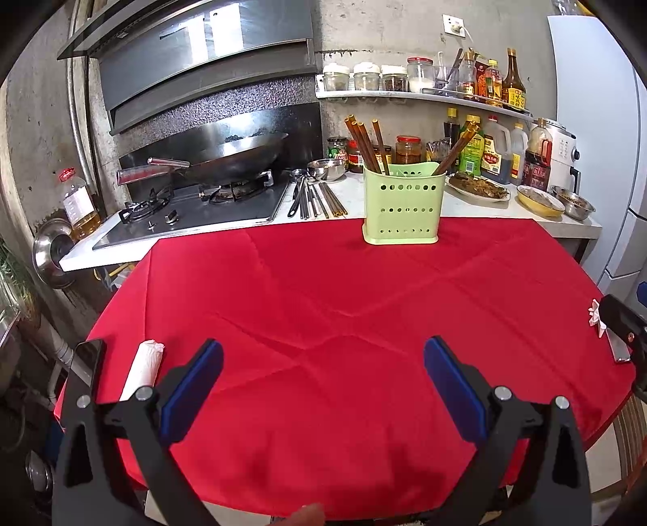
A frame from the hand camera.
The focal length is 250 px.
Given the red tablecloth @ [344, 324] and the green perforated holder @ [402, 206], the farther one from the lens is the green perforated holder.
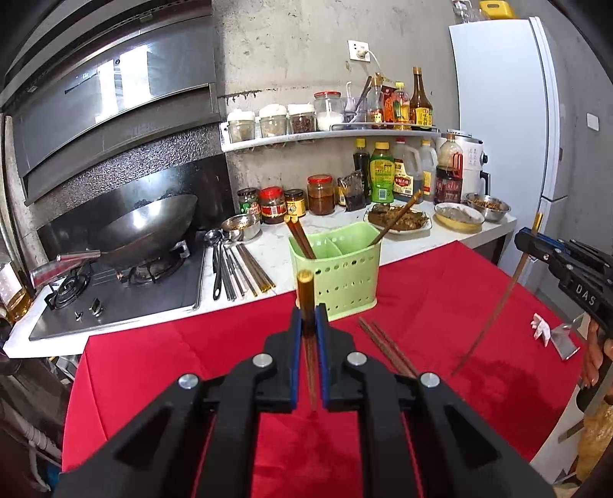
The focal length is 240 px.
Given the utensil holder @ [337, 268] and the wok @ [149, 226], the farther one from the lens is the wok.
